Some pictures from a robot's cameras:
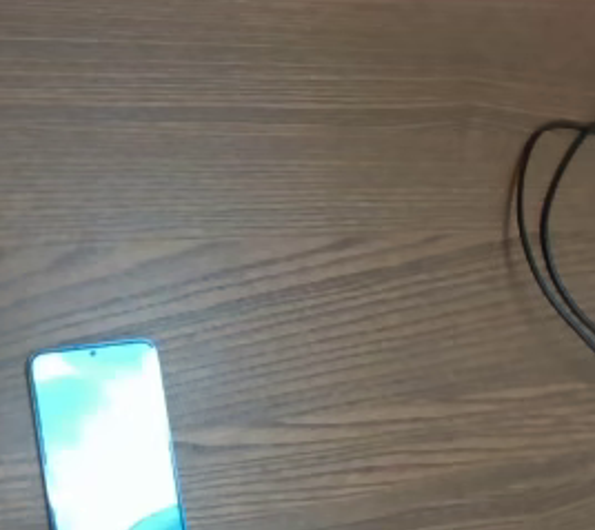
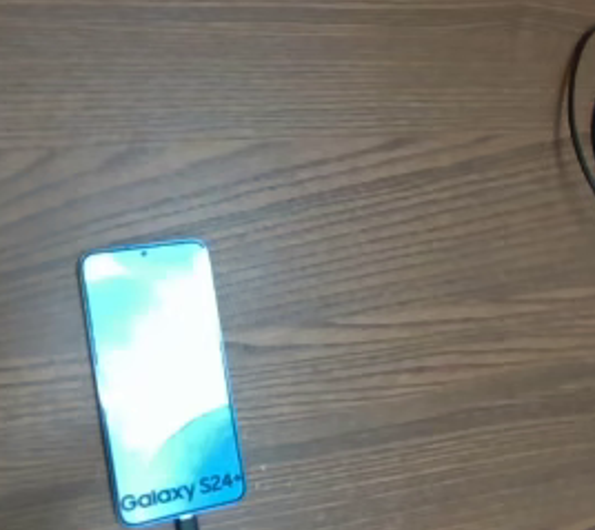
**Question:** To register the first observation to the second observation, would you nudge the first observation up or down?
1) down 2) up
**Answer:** 2)

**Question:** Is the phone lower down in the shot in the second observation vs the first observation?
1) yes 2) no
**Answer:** 2)

